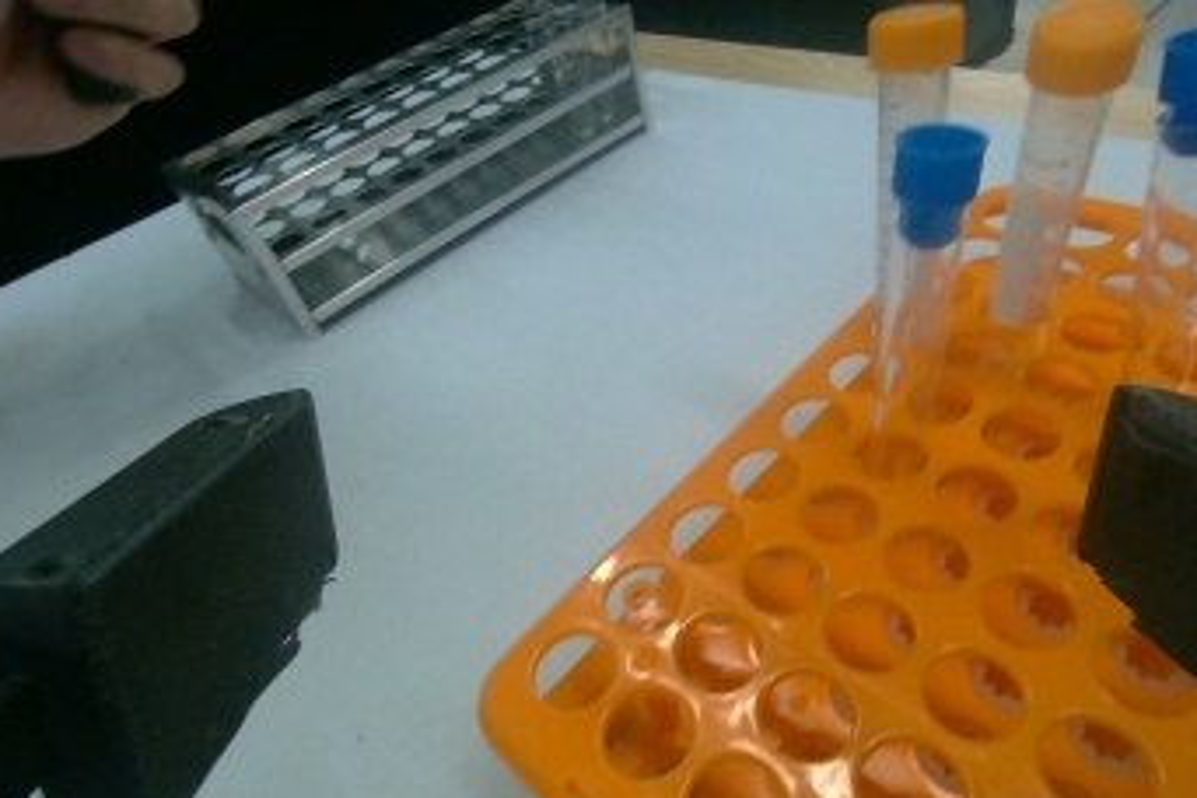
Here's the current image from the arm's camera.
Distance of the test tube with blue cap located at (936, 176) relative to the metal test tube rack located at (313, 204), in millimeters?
I get 303 millimetres.

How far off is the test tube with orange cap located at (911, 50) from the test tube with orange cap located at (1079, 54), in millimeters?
Approximately 35 millimetres.

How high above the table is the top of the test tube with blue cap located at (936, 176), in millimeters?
It reaches 128 millimetres.

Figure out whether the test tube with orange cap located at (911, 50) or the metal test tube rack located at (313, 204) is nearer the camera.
That's the test tube with orange cap.

